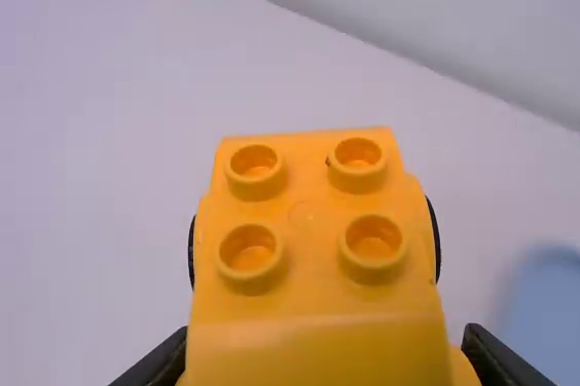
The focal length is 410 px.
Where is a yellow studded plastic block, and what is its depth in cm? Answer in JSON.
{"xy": [319, 343], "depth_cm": 6.3}
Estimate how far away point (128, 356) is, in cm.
18.3
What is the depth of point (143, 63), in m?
0.31
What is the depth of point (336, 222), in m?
0.07
